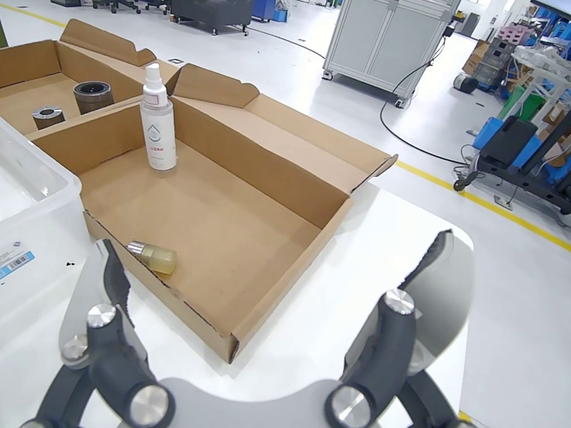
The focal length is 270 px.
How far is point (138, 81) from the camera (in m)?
0.44
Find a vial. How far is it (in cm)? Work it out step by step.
Position in the image: (155, 259)
Endpoints: (129, 251), (175, 265)
Span in the image = √((175 − 129)² + (265 − 251)²) = 48 px
Actual span ≈ 4.8 cm
Depth = focal length × actual span ÷ span in the image = 270 × 4.8 ÷ 48 = 27.0 cm
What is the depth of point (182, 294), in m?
0.28
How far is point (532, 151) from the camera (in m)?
1.72
